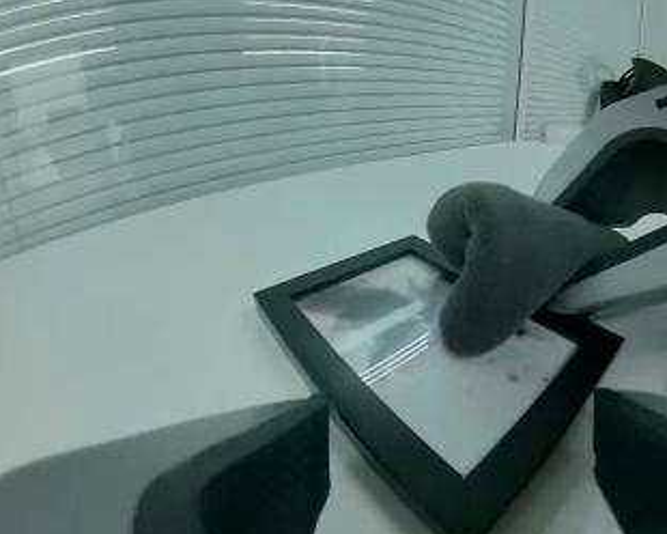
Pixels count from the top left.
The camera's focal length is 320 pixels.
**the camera and the cloth near column 508, row 261 less than 7 cm apart? True or false?**
false

**Distance of the surface at column 519, row 16 relative to the cloth near column 508, row 261? Round it.**
73 cm

**Tell me if the surface at column 467, row 423 is beyond 20 cm from the camera. True or false?**
false

**Please report the distance between the lens and the surface at column 373, row 494. Round it.**
10 cm

